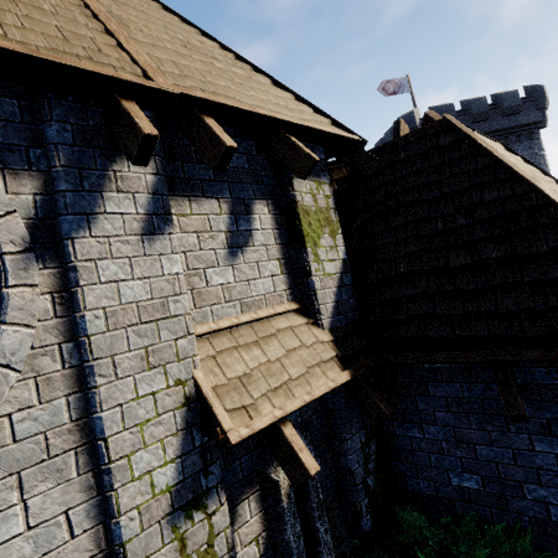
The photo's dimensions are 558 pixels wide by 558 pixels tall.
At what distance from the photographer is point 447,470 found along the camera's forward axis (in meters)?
5.44

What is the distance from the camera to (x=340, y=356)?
4.85 meters

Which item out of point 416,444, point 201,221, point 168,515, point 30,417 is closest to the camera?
point 30,417

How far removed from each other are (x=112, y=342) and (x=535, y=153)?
3893cm

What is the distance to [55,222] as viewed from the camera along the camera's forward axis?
2.84 meters

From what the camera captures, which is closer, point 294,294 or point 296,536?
point 296,536

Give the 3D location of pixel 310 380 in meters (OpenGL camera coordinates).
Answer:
(0.31, -1.06, -4.29)

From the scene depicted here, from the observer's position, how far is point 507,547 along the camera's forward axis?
4347 mm

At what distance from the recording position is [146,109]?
11.5ft

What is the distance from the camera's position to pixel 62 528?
2580 mm

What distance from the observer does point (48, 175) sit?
2.86m

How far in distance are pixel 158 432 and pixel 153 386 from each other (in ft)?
1.17

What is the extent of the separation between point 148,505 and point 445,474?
13.3 ft

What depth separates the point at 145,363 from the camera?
312cm

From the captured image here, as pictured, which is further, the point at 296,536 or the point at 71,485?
the point at 296,536

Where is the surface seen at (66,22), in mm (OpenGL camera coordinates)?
(-1876, 2258, -3232)

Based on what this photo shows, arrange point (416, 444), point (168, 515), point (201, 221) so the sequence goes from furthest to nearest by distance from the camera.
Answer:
1. point (416, 444)
2. point (201, 221)
3. point (168, 515)

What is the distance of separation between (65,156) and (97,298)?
1.12m

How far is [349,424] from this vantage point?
509cm

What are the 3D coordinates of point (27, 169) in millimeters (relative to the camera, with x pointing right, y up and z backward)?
(-1880, 821, -2745)

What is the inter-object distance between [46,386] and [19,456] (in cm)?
45

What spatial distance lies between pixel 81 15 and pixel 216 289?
299 centimetres

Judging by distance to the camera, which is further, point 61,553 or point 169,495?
point 169,495
